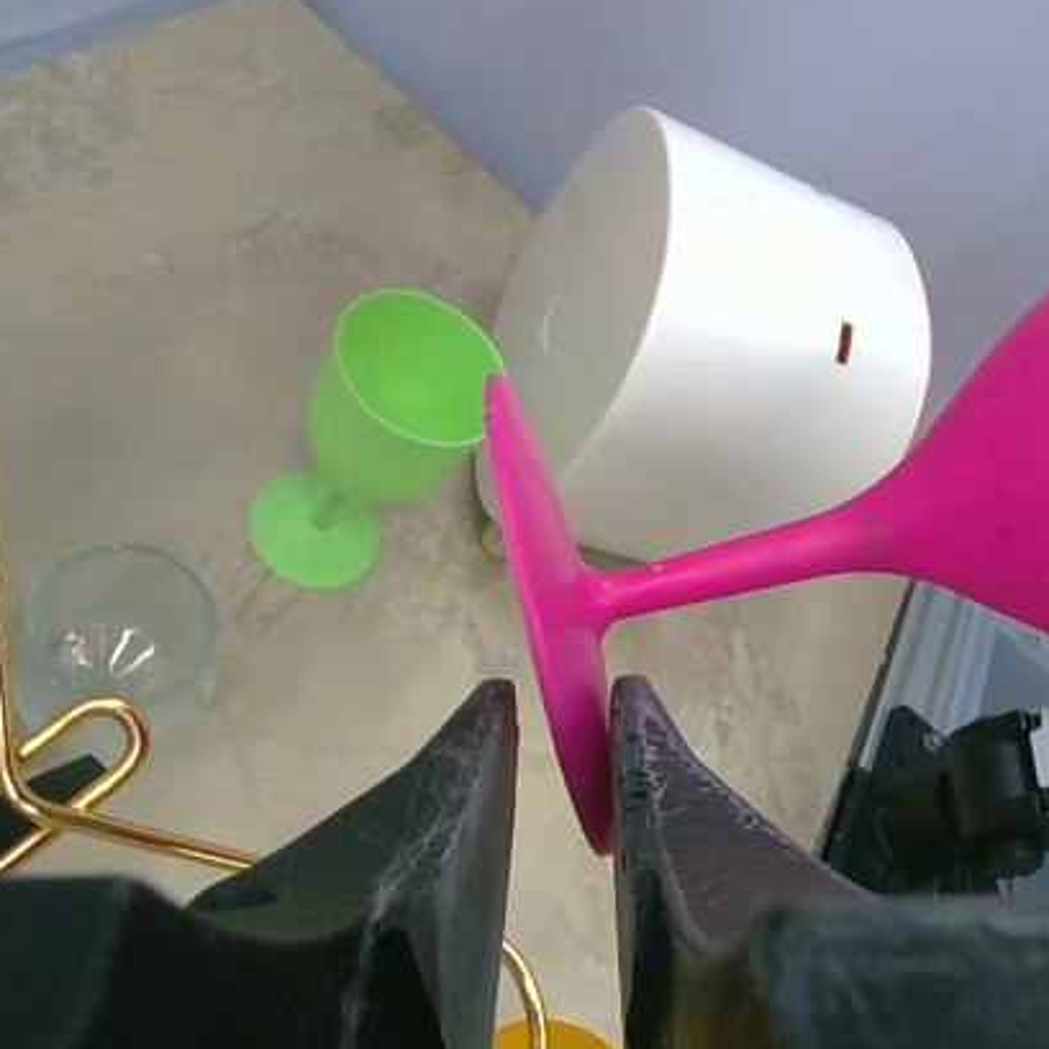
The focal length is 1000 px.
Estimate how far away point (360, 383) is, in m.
0.50
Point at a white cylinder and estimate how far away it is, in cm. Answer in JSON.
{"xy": [711, 329], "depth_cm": 47.0}
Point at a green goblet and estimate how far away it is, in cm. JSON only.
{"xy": [396, 386], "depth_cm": 51.0}
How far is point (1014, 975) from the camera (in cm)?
3.1
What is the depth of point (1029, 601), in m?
0.15
